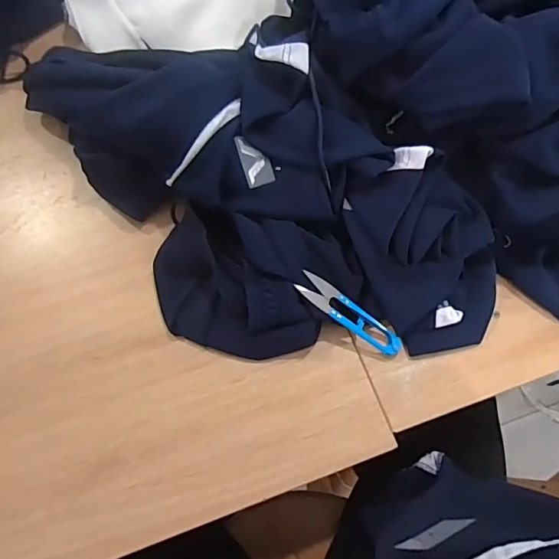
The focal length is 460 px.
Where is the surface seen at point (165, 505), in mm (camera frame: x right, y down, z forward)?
(-104, 207, 421)

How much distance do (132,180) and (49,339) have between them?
19.0 cm

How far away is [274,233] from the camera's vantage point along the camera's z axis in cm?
46.2

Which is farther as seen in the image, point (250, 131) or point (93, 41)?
point (93, 41)

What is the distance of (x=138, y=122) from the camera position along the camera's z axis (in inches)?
18.66

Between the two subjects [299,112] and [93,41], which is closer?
[299,112]

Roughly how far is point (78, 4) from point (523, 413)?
4.100 ft

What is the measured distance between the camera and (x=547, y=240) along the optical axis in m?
0.48

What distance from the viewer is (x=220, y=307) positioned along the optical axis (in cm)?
45.7

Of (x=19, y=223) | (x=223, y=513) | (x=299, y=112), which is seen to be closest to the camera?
(x=223, y=513)

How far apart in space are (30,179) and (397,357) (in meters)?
0.47

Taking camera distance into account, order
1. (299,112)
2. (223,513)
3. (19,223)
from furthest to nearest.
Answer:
(19,223), (299,112), (223,513)

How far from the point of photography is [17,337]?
480 millimetres

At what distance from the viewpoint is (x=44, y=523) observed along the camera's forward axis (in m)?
0.42

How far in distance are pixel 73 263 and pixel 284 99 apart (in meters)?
0.29

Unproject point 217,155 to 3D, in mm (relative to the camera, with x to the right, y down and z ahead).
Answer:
(-61, -123, 454)

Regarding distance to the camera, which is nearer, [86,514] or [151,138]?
[86,514]

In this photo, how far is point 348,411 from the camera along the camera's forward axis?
443 millimetres

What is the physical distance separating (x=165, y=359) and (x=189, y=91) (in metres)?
0.27

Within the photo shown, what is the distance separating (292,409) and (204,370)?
96 mm

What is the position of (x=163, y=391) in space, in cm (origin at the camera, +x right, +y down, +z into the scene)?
(-11.5, 11.1, 45.7)

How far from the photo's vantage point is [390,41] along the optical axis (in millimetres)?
410

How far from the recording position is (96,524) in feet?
1.36
